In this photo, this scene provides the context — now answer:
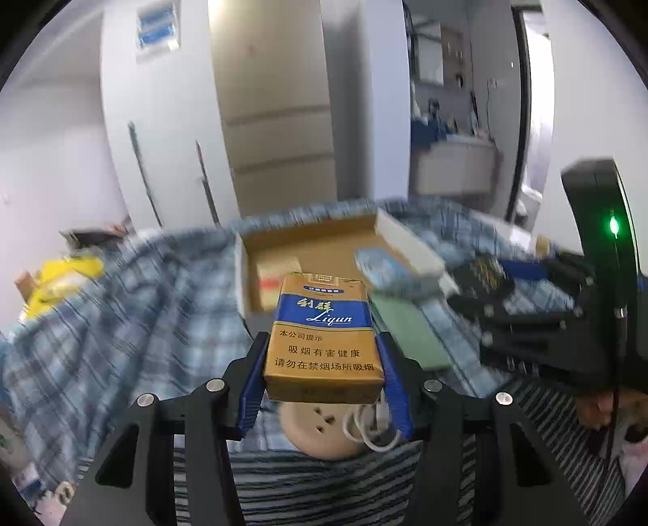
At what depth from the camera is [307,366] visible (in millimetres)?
98

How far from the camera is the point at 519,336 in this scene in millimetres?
103

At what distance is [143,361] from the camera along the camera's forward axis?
8.95 inches

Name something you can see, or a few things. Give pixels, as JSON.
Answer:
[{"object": "yellow bag", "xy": [61, 279]}, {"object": "coiled white cable", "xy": [365, 429]}]

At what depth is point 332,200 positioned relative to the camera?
51.21 inches

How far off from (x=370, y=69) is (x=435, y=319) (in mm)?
1346

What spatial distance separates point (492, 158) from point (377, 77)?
3.495ft

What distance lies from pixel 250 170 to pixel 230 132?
0.712 ft

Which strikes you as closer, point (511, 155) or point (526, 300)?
point (526, 300)

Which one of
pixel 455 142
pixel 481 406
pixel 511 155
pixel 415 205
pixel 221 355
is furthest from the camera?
pixel 511 155

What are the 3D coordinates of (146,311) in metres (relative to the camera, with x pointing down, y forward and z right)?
(0.051, 0.268, -0.236)

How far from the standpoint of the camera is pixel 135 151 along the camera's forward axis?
119.8 centimetres

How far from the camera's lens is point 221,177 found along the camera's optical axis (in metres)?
1.339

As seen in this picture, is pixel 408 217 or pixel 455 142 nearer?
pixel 408 217

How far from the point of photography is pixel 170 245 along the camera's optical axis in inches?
14.74

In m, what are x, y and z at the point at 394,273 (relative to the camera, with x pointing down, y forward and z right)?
(0.001, 0.297, 0.087)

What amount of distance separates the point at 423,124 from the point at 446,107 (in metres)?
0.657

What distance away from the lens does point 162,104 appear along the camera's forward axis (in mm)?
1085
